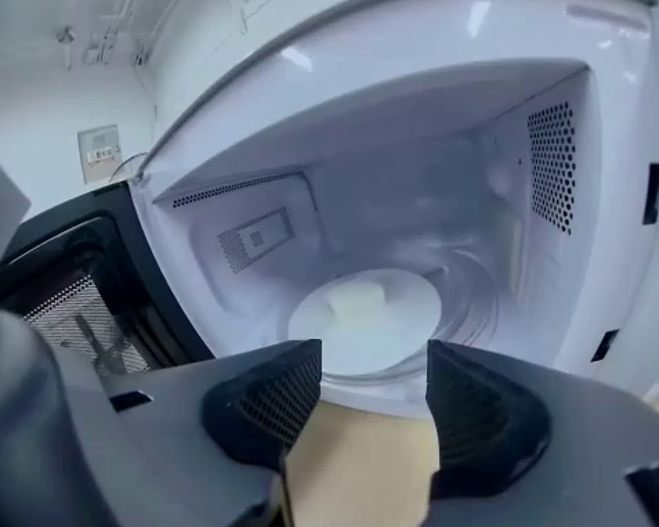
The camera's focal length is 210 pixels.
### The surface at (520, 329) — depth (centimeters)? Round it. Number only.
12

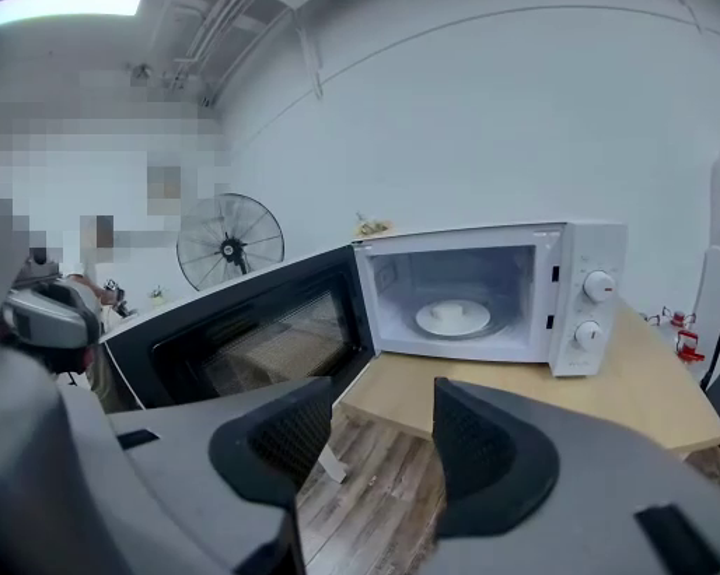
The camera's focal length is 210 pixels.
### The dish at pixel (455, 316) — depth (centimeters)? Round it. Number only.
40

